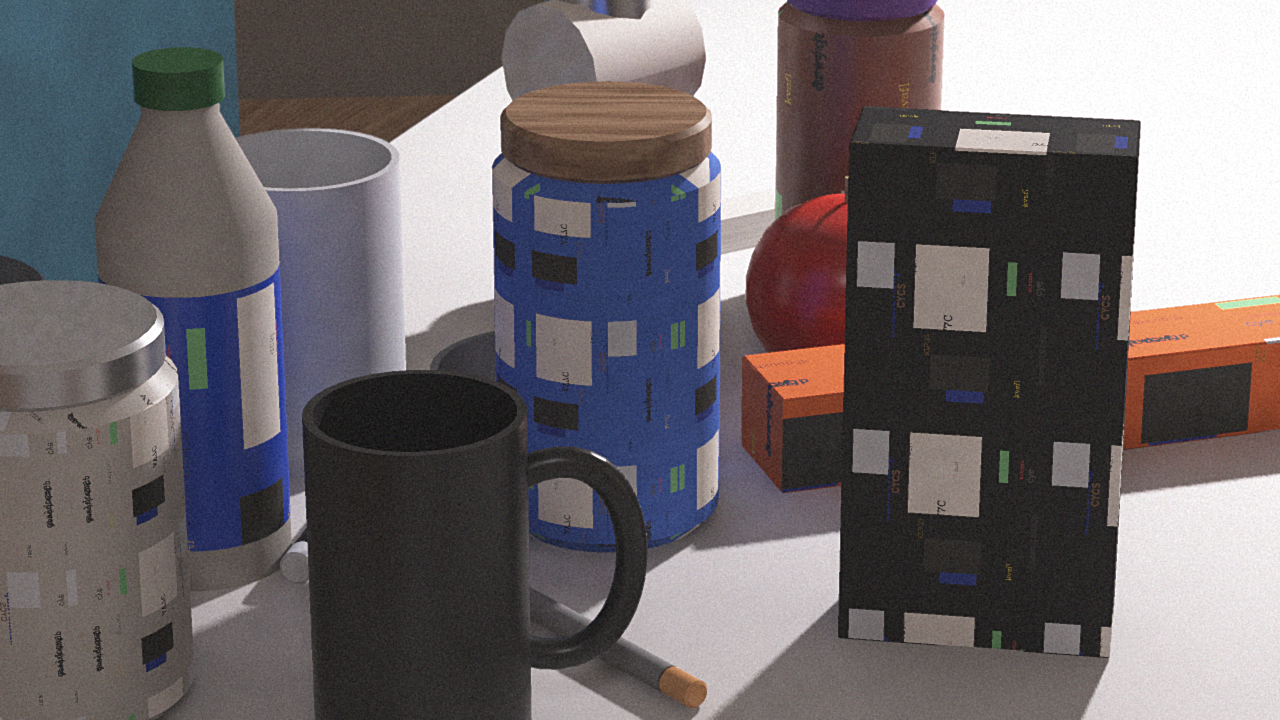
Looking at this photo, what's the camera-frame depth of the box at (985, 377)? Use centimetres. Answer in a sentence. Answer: It's roughly 106.0 cm from the lens.
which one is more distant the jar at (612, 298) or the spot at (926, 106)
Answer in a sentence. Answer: My answer is the spot at (926, 106).
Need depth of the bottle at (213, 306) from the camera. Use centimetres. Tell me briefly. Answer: Looks like 110.2 cm.
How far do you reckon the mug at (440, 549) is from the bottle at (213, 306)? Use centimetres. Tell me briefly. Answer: Straight line: 16.2 cm.
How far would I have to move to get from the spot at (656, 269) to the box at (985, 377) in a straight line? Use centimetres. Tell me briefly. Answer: Best guess: 12.8 cm.
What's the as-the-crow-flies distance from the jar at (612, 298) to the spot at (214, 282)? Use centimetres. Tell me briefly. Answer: Somewhere around 13.4 cm.
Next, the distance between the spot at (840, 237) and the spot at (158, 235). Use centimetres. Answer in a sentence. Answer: It comes to 29.7 cm.
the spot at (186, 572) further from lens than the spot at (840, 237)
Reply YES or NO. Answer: NO
